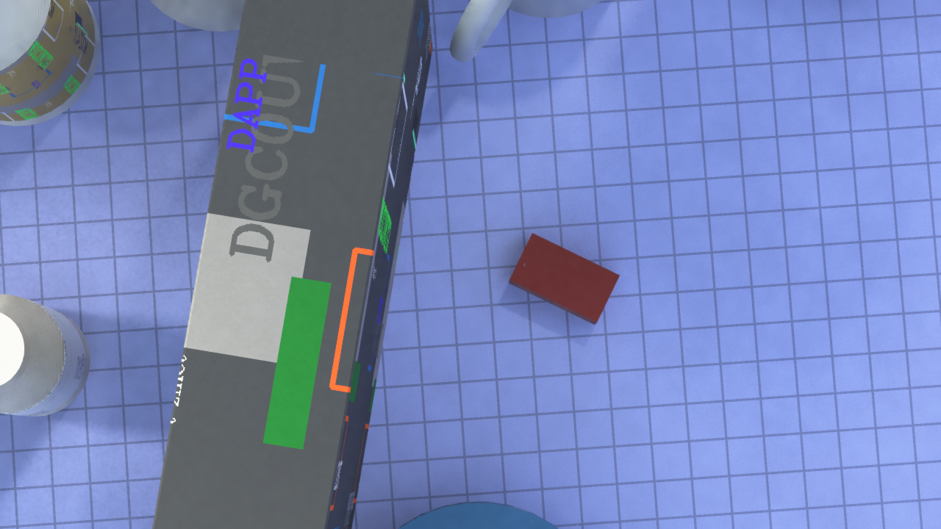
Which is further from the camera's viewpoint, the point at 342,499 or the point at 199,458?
the point at 342,499

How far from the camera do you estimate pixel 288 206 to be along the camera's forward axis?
0.85 metres

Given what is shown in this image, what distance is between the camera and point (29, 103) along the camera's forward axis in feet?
3.29

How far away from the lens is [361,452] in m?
1.01

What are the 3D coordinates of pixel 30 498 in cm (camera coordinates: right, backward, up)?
(-18.4, -103.9, -9.8)

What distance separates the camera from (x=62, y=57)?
0.98m

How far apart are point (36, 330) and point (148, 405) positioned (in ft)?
0.32

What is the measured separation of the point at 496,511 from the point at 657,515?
0.273ft

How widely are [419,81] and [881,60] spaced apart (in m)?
0.21

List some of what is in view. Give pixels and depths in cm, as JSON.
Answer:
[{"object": "block", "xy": [564, 278], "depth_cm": 102.7}]

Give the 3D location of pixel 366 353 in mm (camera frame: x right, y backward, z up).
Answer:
(-38, -917, -33)

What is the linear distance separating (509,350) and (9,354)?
0.22 metres

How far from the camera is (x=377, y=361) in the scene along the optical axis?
102.0 centimetres

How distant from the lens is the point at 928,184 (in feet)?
3.44

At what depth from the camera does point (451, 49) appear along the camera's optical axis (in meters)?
1.00

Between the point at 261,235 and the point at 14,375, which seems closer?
the point at 261,235

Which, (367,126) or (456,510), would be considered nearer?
(367,126)

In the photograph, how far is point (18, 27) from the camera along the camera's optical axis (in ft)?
2.97
